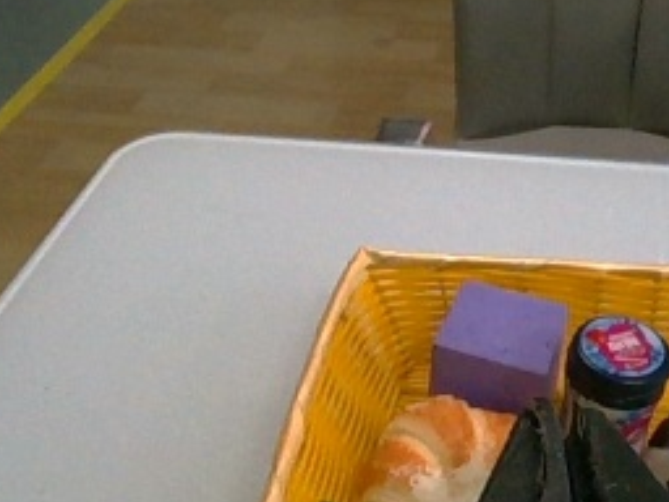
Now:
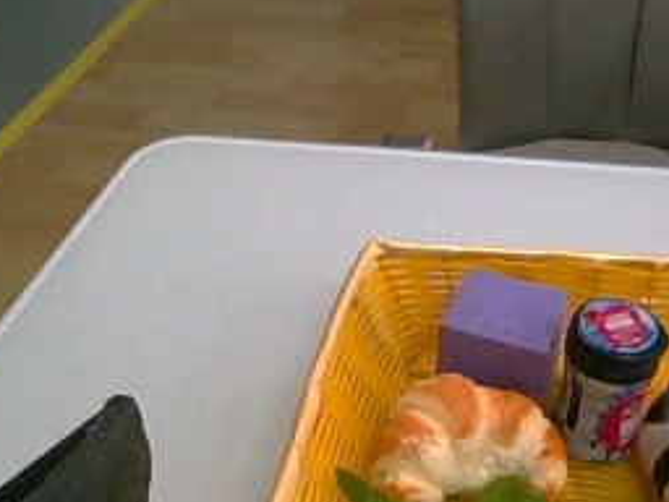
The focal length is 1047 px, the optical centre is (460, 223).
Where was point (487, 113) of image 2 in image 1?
[485, 101]
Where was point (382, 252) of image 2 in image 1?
[372, 261]
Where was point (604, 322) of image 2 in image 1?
[608, 343]
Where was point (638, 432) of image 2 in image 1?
[643, 459]
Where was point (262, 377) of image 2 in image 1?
[247, 394]
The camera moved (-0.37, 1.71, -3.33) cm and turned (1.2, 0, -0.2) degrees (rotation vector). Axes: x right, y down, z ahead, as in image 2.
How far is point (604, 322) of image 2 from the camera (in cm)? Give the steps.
Same point in image 1: (608, 343)
Lens distortion: small
Corrected for the turn = (608, 343) rotated by (-1.2, 0, 0.2) degrees = (608, 366)
Shift in y = 366 - 322 = 44 px
Pixels from centre = 366 - 223 = 143 px
Depth = (focal length × move down - pixels from centre × move ahead) / shift = (1047 × 1.71 - 143 × (-3.33)) / 44 = (1790.37 - (-476.19)) / 44 = 2266.56 / 44 = 51.5 cm
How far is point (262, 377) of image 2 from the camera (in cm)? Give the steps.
Same point in image 1: (247, 394)
Lens distortion: small
Corrected for the turn = (247, 394) rotated by (-1.2, 0, 0.2) degrees = (246, 416)
Shift in y = 416 - 377 = 39 px
Pixels from centre = 416 - 223 = 193 px
Depth = (focal length × move down - pixels from centre × move ahead) / shift = (1047 × 1.71 - 193 × (-3.33)) / 39 = (1790.37 - (-642.69)) / 39 = 2433.06 / 39 = 62.4 cm
